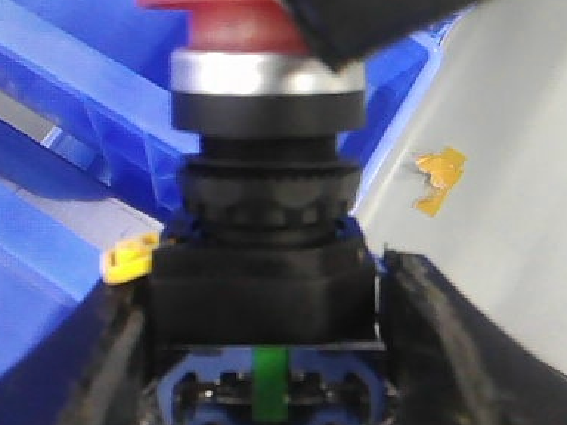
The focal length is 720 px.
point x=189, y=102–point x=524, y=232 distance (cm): 111
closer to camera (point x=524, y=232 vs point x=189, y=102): point x=189, y=102
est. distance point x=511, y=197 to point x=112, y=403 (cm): 114
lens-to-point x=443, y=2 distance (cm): 7
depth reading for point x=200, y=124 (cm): 10
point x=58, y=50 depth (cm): 23
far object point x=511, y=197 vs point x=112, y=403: point x=511, y=197
